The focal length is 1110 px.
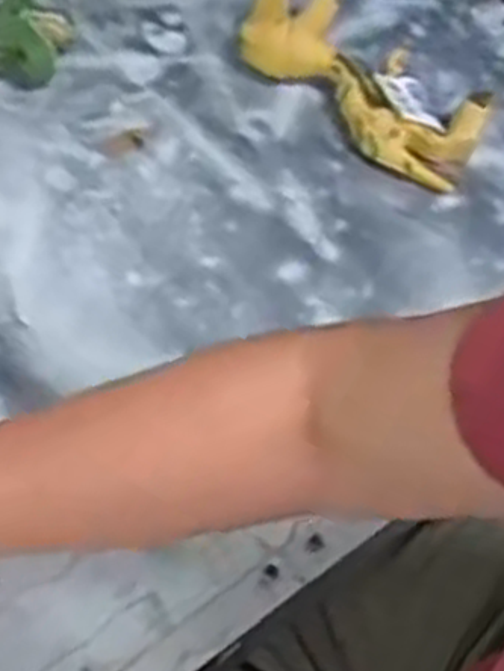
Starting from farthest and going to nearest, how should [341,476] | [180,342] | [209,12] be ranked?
[209,12]
[180,342]
[341,476]

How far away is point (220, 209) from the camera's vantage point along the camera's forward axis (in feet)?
2.47

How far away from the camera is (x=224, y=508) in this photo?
0.46 meters

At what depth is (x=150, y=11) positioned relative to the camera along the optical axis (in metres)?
0.88

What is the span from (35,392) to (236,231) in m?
0.17

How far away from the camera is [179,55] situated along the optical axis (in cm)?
84.2

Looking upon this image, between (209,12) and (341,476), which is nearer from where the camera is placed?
(341,476)

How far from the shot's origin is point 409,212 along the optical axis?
2.481 ft

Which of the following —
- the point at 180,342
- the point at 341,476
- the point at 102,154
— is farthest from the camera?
the point at 102,154

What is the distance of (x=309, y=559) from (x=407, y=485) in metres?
0.20

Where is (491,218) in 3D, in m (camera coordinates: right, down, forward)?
(0.157, -0.077, 0.744)

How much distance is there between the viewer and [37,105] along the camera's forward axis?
80.6cm

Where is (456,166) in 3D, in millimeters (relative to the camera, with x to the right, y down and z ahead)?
(139, -115, 775)

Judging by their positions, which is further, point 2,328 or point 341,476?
point 2,328

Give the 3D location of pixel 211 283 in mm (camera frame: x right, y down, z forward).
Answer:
(-27, -34, 722)

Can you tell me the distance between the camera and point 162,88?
32.56 inches

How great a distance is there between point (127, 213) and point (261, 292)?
113mm

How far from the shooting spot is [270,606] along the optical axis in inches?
24.09

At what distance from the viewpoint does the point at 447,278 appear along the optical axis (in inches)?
28.83

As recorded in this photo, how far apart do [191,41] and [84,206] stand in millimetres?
179

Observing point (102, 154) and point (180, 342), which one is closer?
point (180, 342)

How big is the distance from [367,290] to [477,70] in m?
0.23

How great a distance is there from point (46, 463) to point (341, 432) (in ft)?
0.40
